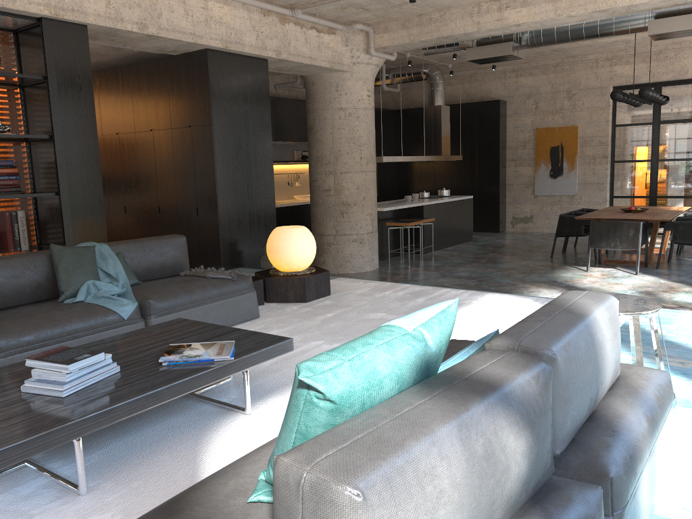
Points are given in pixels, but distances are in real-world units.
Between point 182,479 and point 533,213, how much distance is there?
1266 cm

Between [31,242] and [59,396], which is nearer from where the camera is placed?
[59,396]

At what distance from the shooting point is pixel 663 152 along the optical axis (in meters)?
12.3

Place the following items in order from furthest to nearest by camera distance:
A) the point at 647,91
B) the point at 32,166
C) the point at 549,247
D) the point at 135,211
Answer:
1. the point at 549,247
2. the point at 647,91
3. the point at 135,211
4. the point at 32,166

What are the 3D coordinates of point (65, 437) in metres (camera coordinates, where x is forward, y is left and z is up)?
(2.12, 0.99, -0.63)

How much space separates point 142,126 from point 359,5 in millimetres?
3154

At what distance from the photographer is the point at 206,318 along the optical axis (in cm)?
436

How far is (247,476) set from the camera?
156 cm

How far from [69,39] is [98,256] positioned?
241cm

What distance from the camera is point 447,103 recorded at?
1466 cm

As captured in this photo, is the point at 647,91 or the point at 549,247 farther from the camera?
the point at 549,247

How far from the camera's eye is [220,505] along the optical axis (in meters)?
1.43

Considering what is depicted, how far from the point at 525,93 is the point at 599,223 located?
582 centimetres

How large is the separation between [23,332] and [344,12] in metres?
6.15

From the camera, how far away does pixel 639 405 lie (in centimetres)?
198

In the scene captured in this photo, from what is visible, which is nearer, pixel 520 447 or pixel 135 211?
pixel 520 447

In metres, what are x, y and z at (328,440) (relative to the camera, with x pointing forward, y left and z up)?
(1.11, 0.03, -0.33)

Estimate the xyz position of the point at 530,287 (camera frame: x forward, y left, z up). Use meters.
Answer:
(7.82, -2.40, -0.37)

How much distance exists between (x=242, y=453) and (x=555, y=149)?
12.3m

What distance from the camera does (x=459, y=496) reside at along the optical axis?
114 centimetres

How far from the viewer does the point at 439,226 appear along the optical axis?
1143 cm

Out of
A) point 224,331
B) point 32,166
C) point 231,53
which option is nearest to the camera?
point 224,331

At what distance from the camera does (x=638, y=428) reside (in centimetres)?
185
